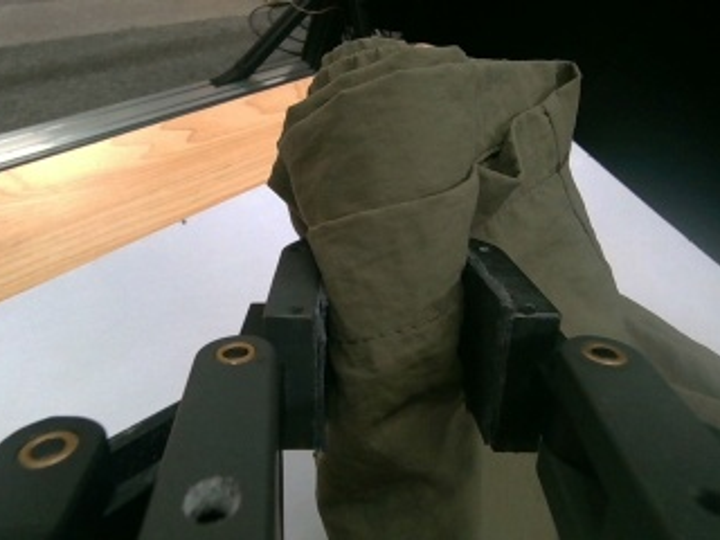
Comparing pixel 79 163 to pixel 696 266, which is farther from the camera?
pixel 696 266

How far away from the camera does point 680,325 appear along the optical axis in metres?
0.413

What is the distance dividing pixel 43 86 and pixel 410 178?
1.481 meters

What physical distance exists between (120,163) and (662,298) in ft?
1.472

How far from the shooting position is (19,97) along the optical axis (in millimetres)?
1173

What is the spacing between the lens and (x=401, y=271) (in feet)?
0.265

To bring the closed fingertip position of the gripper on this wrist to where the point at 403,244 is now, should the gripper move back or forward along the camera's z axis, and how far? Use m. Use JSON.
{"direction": "back", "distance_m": 0.032}

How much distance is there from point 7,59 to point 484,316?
1581 millimetres

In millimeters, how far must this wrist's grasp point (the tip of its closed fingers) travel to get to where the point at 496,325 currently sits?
37

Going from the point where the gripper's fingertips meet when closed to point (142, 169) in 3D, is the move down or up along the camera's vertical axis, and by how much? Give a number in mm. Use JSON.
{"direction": "up", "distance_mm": 75}

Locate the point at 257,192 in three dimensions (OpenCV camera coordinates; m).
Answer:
(-0.073, -0.055, 0.344)

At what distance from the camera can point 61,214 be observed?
1.008 feet

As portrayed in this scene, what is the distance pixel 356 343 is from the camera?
8.6cm

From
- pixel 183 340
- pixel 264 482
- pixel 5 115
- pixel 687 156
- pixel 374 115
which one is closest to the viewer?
pixel 264 482

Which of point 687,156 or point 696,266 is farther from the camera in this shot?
point 687,156

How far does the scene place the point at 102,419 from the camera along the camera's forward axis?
0.234m

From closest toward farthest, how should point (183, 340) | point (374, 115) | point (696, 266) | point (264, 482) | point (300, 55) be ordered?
point (264, 482)
point (374, 115)
point (183, 340)
point (696, 266)
point (300, 55)

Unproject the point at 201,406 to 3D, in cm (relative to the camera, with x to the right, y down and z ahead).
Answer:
(-2.0, 1.7, 6.0)

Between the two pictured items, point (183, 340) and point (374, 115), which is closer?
point (374, 115)

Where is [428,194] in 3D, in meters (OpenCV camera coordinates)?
(0.011, -0.012, 0.079)

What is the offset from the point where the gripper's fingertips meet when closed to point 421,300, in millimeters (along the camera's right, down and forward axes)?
(6, 3, -29)

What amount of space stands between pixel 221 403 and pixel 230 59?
64.58 inches

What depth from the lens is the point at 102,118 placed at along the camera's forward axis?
1221 mm

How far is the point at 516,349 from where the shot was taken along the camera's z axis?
0.253 feet

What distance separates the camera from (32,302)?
0.253 metres

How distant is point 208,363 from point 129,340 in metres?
0.219
